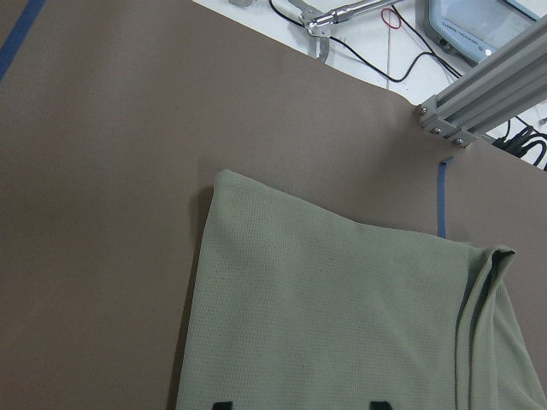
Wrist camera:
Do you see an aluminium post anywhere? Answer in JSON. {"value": true}
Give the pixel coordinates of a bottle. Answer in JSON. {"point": null}
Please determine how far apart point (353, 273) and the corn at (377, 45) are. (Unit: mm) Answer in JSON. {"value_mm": null}
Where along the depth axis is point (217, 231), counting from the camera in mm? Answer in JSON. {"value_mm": 294}
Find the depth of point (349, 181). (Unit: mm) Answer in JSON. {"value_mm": 370}
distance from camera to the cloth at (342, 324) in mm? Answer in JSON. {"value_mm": 315}
